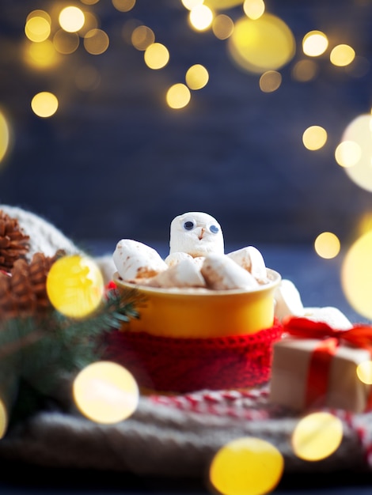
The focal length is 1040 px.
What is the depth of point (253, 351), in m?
0.603
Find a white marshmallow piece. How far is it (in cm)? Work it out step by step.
Position in the image: (180, 276)
Opposite edges: (149, 281), (200, 273)
Apparent span = √((200 - 149)² + (281 - 273)²) = 52 px
Physical span ≈ 3.0 cm
Depth = focal length × physical span / apparent span = 1040 × 3.0 / 52 = 60.0 cm
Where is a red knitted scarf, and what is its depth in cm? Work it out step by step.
Position in the image: (195, 360)
Opposite edges: (105, 355), (270, 360)
Apparent span = √((270 - 105)² + (360 - 355)²) = 165 px
Physical span ≈ 9.4 cm
Depth = focal length × physical span / apparent span = 1040 × 9.4 / 165 = 59.2 cm
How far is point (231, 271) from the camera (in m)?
0.598
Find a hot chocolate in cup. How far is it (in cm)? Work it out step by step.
Position in the image: (203, 309)
Opposite edges: (123, 323), (273, 307)
Apparent span = √((273 - 123)² + (323 - 307)²) = 151 px
Physical span ≈ 8.6 cm
Depth = focal length × physical span / apparent span = 1040 × 8.6 / 151 = 59.2 cm
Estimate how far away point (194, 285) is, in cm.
60.0
